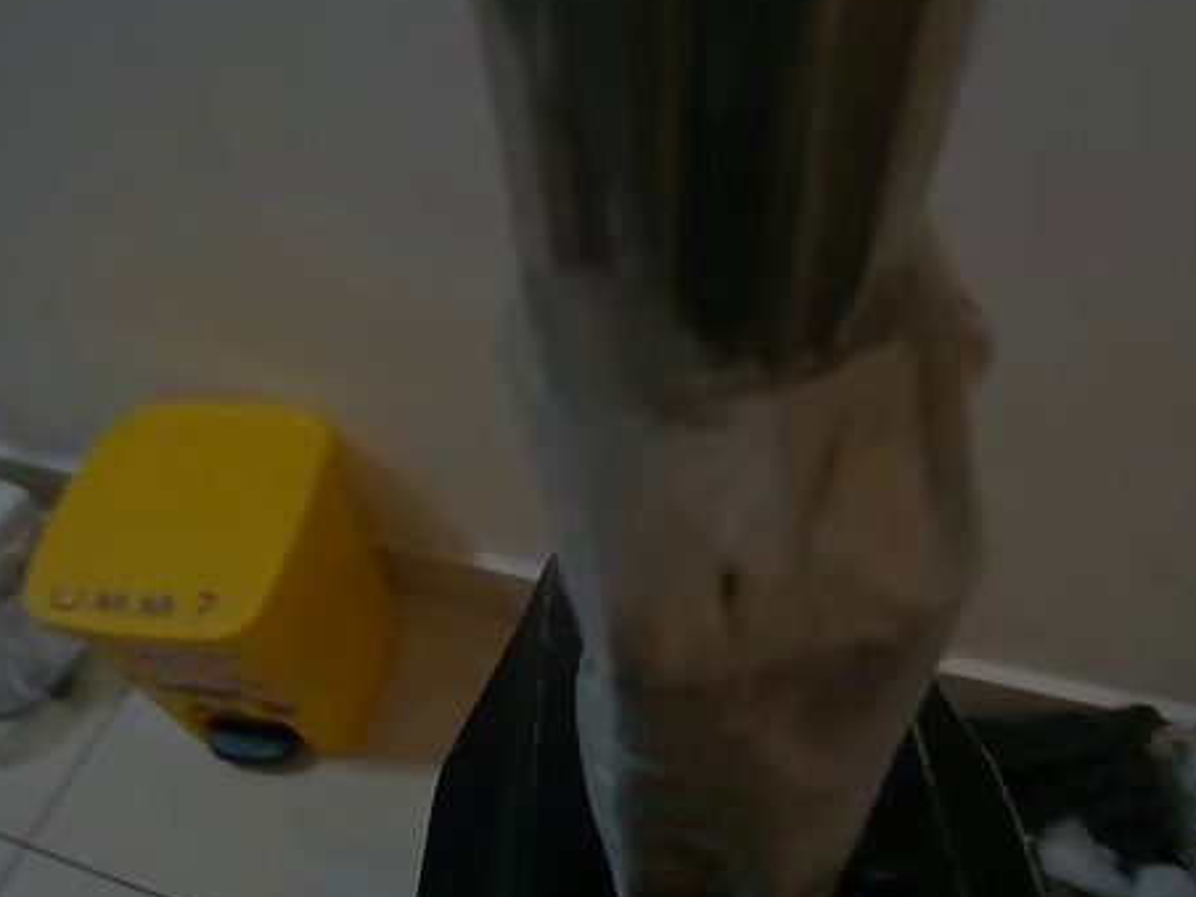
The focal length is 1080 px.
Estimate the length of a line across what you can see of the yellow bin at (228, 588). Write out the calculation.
Real span ≈ 28.5 cm
Opposite edges: (150, 695), (337, 442)
Span in the image = √((337 − 150)² + (695 − 442)²) = 315 px
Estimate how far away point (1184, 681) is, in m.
0.862
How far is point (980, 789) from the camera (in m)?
0.071
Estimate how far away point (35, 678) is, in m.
1.103
